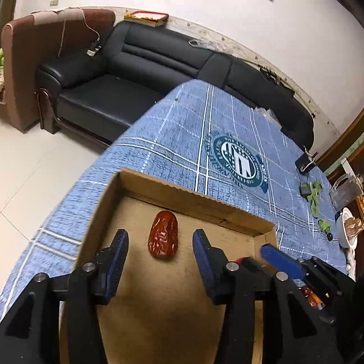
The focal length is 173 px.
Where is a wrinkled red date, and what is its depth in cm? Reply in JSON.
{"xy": [163, 239], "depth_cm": 13.8}
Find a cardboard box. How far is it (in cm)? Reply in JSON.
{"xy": [190, 196], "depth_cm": 16.3}
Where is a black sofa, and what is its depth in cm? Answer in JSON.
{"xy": [134, 84], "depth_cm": 106.6}
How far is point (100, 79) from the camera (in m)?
0.993
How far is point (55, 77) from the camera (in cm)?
74.1
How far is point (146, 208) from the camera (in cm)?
17.5
